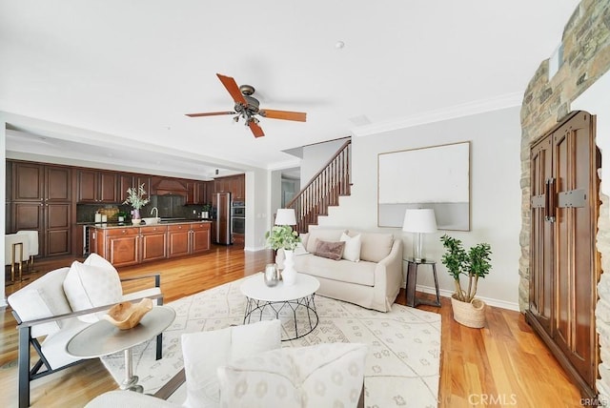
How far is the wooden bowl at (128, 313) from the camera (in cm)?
155.1
